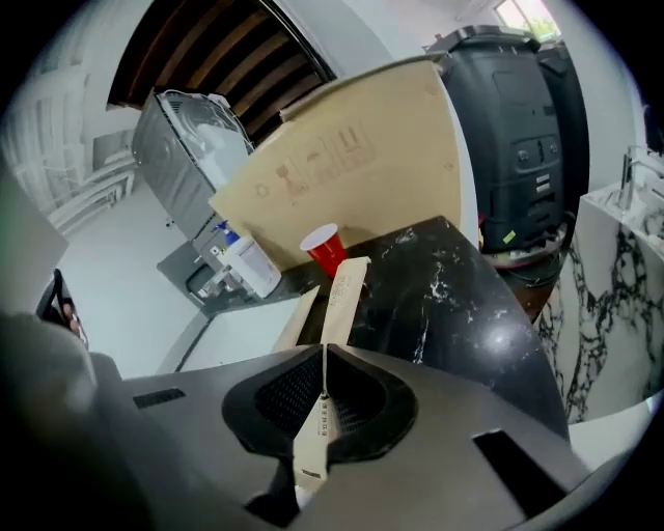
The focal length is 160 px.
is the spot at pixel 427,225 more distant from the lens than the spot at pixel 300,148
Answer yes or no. yes
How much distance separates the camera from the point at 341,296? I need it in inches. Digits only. 5.3
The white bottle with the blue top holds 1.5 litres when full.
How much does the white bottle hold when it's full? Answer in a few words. 1.5 litres
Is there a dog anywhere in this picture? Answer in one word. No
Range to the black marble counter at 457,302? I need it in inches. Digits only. 5.4
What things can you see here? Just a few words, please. Red cup, white bottle, cardboard box, dark counter, black machine-like case
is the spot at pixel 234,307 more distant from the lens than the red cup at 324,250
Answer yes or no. yes
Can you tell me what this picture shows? A gripper holds a narrow tan packet or strip over a black marble-patterned counter with a red cup, a white bottle and a large cardboard piece nearby.
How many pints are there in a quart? There are two pints in a quart.
